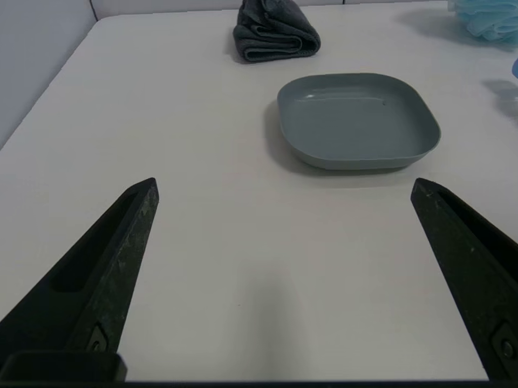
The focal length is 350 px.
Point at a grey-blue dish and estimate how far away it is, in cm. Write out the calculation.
Position in the image: (358, 122)
Opposite edges: (280, 123), (435, 119)
Size in pixels = √((435 - 280)² + (123 - 119)²) = 155 px
True size ≈ 13.3 cm
Depth = focal length · true size / size in pixels = 350 · 13.3 / 155 = 30.0 cm
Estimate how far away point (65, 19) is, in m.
0.462
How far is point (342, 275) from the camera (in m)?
0.223
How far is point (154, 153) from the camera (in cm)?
31.6
